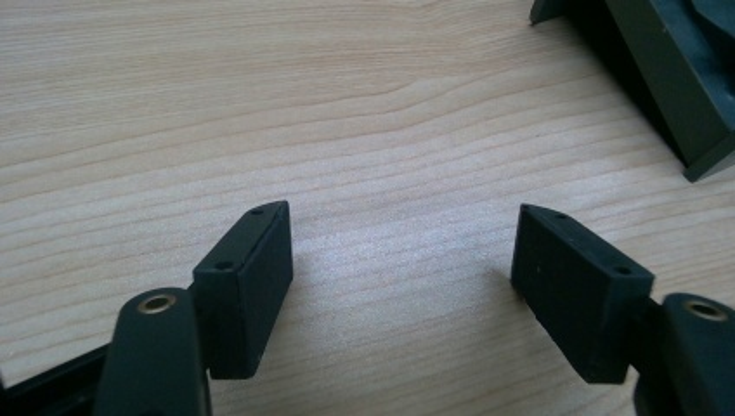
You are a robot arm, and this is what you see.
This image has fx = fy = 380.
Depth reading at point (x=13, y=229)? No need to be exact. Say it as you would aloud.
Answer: One hundred twelve millimetres.
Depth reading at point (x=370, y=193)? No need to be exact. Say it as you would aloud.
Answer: One hundred twenty-three millimetres.
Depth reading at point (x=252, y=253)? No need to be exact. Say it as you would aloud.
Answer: Seventy millimetres.
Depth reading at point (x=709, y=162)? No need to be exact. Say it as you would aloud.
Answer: One hundred twenty millimetres.
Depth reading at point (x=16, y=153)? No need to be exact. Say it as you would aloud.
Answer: One hundred twenty-six millimetres.
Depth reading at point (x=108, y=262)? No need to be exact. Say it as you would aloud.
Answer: One hundred eight millimetres.
